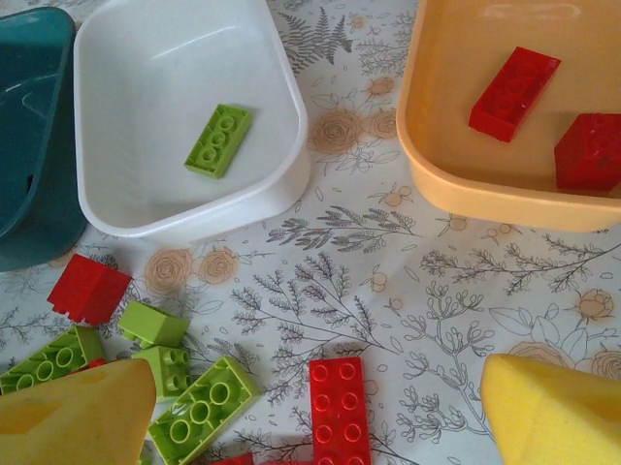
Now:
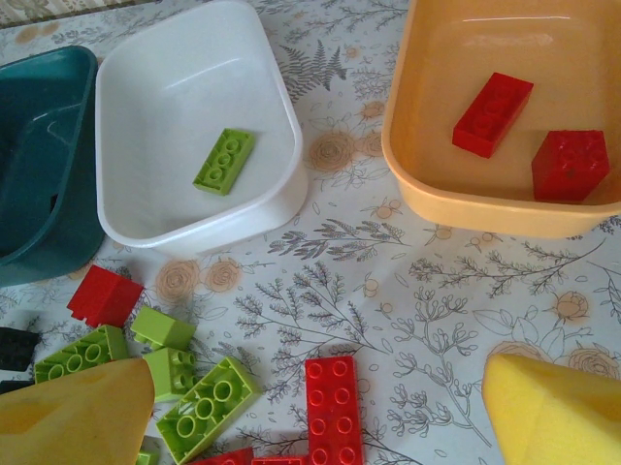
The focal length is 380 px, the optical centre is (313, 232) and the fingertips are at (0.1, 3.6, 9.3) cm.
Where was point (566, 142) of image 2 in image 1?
[598, 127]
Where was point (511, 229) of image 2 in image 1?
[531, 220]
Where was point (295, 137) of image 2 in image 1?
[299, 115]
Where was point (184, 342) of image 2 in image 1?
[177, 338]
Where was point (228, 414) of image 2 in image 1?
[226, 418]
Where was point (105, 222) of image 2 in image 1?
[87, 208]
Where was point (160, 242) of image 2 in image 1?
[149, 232]
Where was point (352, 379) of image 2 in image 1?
[361, 382]
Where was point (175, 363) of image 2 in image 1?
[167, 363]
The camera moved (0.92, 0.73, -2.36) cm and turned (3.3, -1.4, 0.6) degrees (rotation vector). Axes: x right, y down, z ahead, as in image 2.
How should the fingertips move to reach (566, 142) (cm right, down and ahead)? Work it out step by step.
Same point in image 1: (598, 127)
Lens distortion: small
Without the rotation = (598, 127) rotated by (-3.3, 1.4, -0.6) degrees = (607, 145)
Shift in x = 607 - 566 = 41 px
Pixels from centre = 607 - 313 = 294 px
Depth = (focal length × move right - pixels from centre × move ahead) / shift = (380 × 0.92 - 294 × (-2.36)) / 41 = (349.6 - (-693.84)) / 41 = 1043.44 / 41 = 25.4 cm
Right of the camera ≈ 17.1 cm
Down from the camera ≈ -6.1 cm
From the fingertips = (right, down, depth) - fingertips = (17.1, -6.1, 25.4) - (0.1, 3.6, 9.3) = (17.0, -9.7, 16.1) cm
If I closed now, would that point be between the fingertips? no
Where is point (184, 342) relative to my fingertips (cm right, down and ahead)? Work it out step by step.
Same point in image 1: (177, 338)
Lens distortion: small
Without the rotation = (177, 338) rotated by (-3.3, 1.4, -0.6) degrees = (186, 362)
Shift in y = 362 - 342 = 20 px
Pixels from centre = 362 - 232 = 130 px
Depth = (focal length × move down - pixels from centre × move ahead) / shift = (380 × 0.73 - 130 × (-2.36)) / 20 = (277.4 - (-306.8)) / 20 = 584.2 / 20 = 29.2 cm
Right of the camera = (x - centre x) × depth / focal length = (184 - 313) × 29.2 / 380 = -9.9 cm
Down from the camera = (y - centre y) × depth / focal length = (342 - 232) × 29.2 / 380 = 8.5 cm
From the fingertips = (right, down, depth) - fingertips = (-9.9, 8.5, 29.2) - (0.1, 3.6, 9.3) = (-10.0, 4.9, 19.9) cm
If I closed now, would that point be between the fingertips? no
